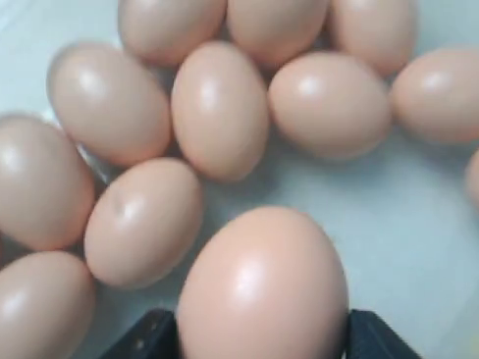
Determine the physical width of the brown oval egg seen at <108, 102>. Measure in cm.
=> ~4.2 centimetres.
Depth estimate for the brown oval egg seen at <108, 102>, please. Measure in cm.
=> ~19.7 centimetres.
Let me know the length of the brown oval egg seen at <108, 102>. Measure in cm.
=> ~5.9 centimetres.
